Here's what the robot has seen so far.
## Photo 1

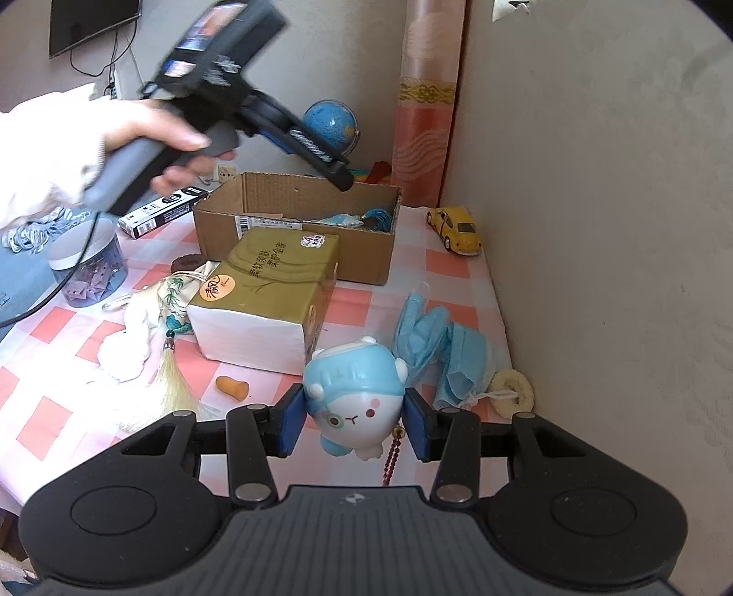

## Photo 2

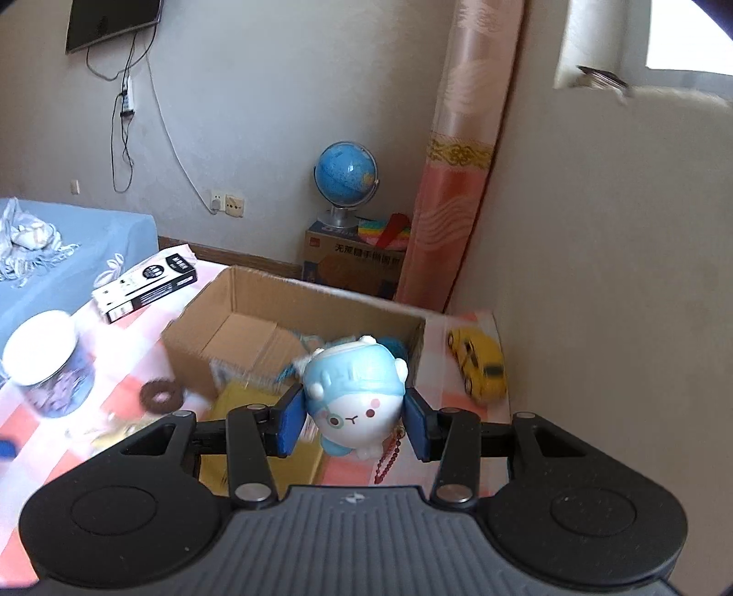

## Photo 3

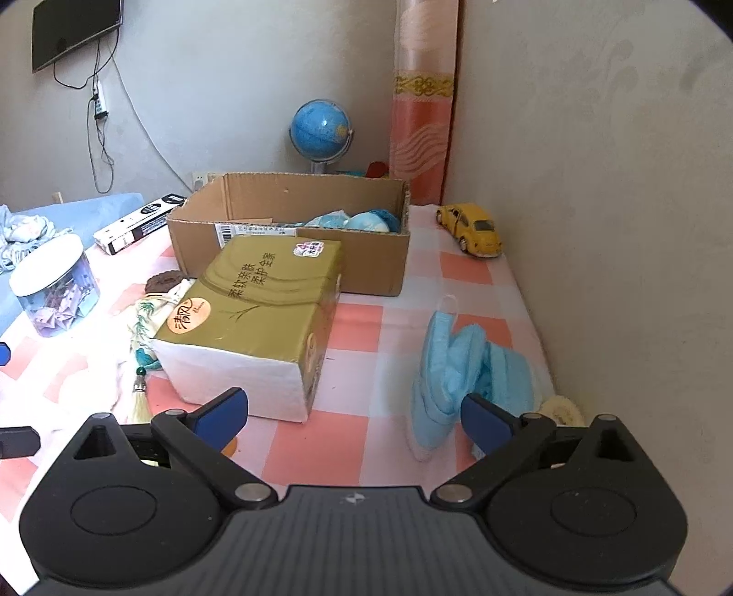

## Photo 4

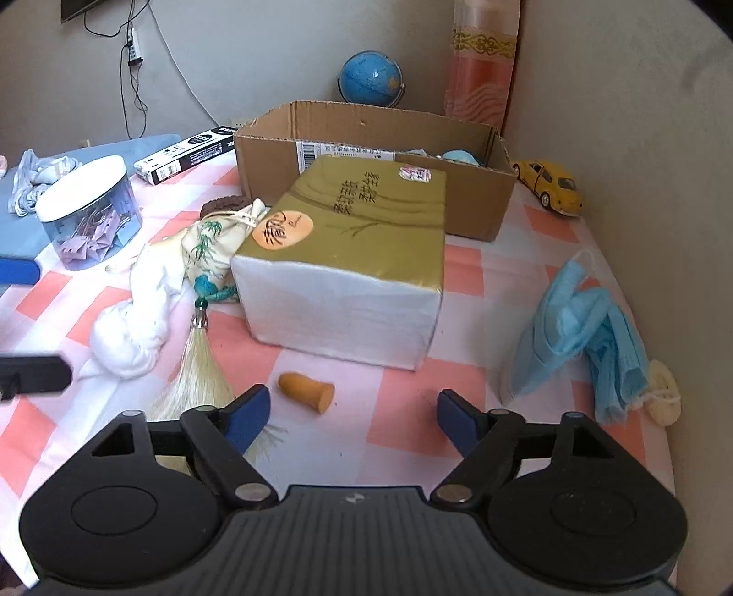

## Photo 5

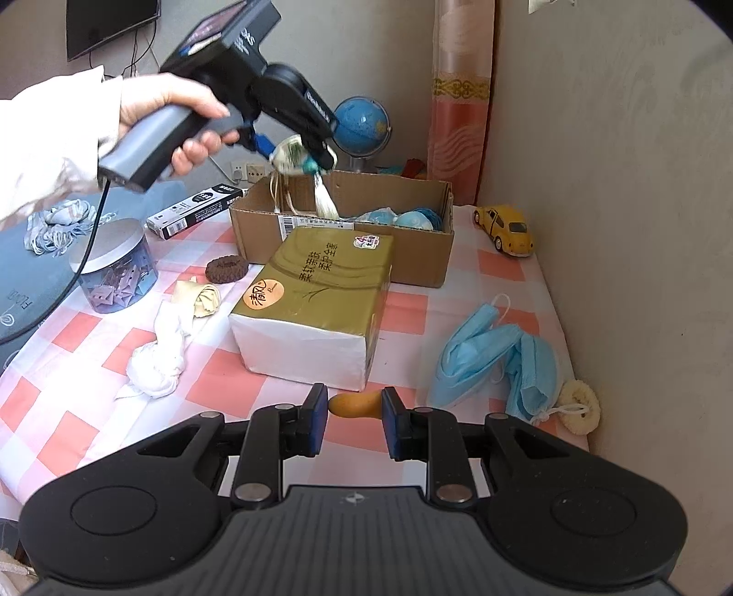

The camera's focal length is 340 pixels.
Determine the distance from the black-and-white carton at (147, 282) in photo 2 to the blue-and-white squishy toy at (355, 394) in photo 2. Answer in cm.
about 41.6 cm
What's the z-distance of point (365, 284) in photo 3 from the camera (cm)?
about 29.7 cm
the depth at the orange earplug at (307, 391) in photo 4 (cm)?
about 15.3 cm
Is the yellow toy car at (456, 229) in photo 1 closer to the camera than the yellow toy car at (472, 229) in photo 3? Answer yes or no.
no
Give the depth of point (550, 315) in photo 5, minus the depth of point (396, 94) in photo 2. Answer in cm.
-65.4 cm
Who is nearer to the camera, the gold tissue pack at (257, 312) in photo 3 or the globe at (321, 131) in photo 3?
the gold tissue pack
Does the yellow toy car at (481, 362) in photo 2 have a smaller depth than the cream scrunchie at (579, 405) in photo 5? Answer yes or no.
no
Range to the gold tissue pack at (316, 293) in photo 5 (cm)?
about 23.0 cm
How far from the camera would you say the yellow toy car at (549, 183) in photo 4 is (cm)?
about 31.2 cm
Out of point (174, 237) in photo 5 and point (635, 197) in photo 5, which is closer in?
point (635, 197) in photo 5
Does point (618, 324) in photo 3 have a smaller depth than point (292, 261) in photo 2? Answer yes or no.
yes
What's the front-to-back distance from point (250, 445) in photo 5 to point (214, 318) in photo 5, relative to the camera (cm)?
about 22.7 cm
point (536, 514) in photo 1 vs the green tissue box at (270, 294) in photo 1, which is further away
the green tissue box at (270, 294) in photo 1
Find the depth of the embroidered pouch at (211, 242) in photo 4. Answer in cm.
about 18.9 cm
